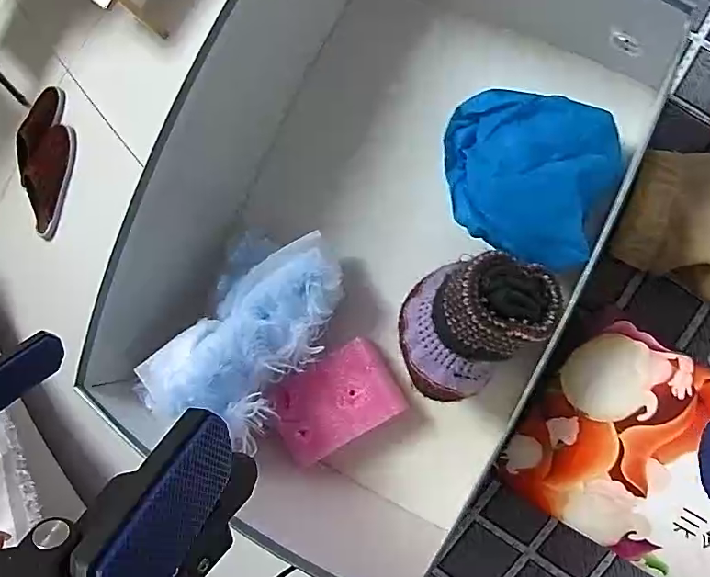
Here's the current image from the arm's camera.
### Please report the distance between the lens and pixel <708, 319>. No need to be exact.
25 cm or so.

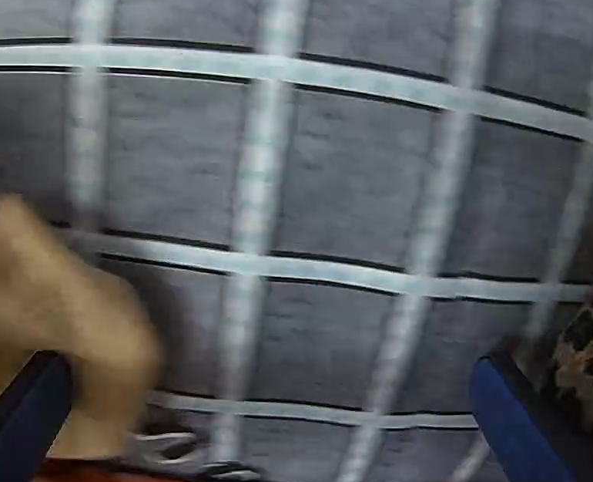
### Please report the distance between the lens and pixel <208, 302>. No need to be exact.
10 cm or so.

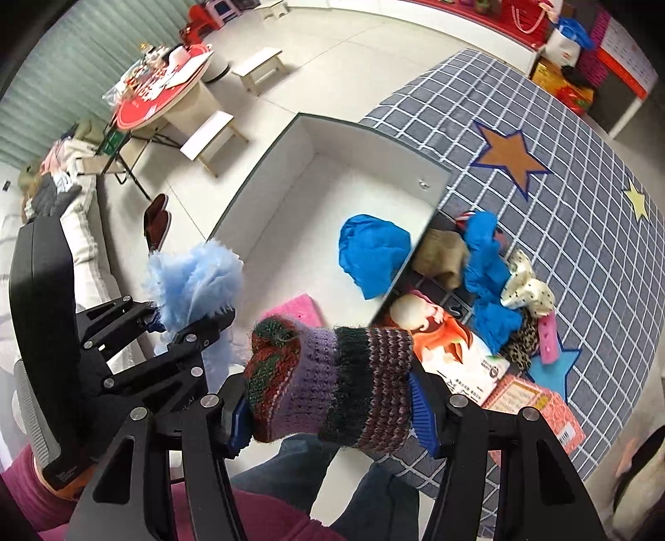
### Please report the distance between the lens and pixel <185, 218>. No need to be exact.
108 cm or so.

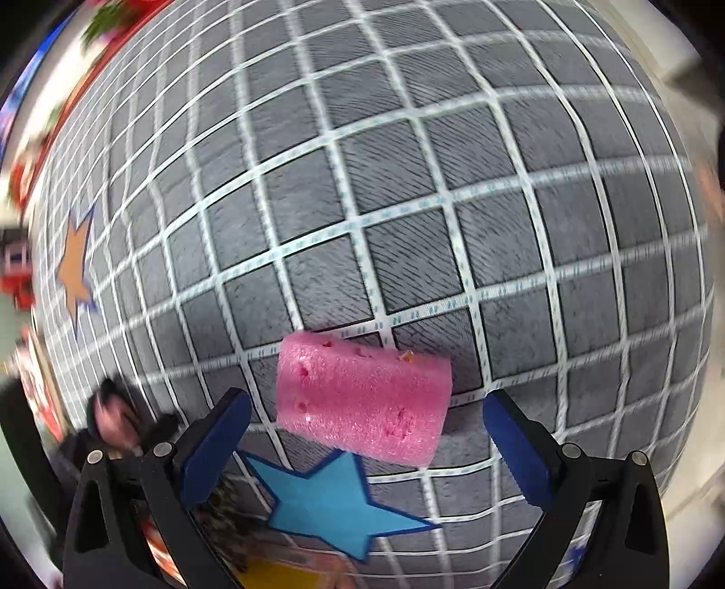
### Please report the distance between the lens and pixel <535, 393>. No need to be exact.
10 cm or so.

